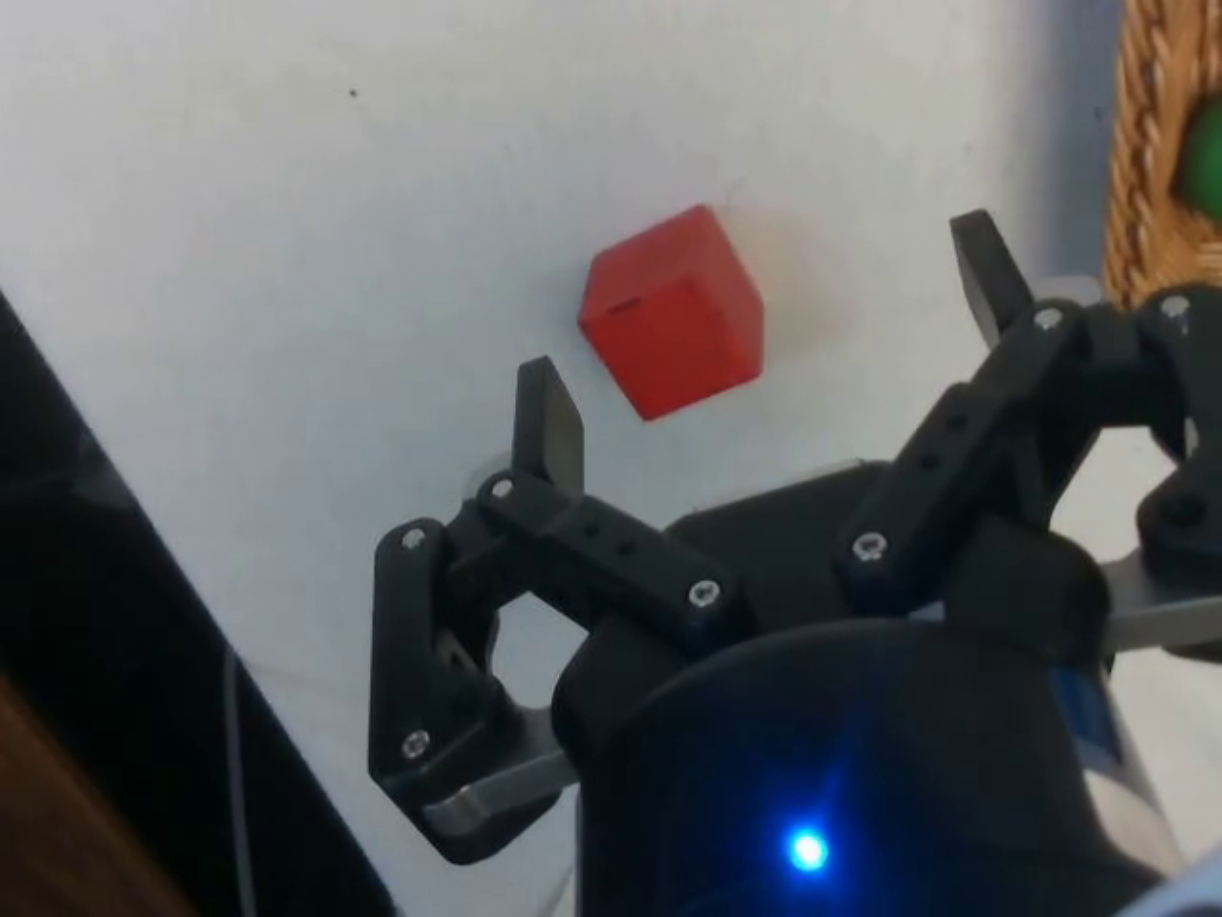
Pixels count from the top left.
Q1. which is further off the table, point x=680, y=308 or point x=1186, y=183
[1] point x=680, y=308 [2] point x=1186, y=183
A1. [1] point x=680, y=308

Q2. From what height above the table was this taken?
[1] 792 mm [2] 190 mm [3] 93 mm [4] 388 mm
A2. [4] 388 mm

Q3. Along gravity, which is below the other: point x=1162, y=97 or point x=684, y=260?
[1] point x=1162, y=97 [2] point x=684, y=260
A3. [2] point x=684, y=260

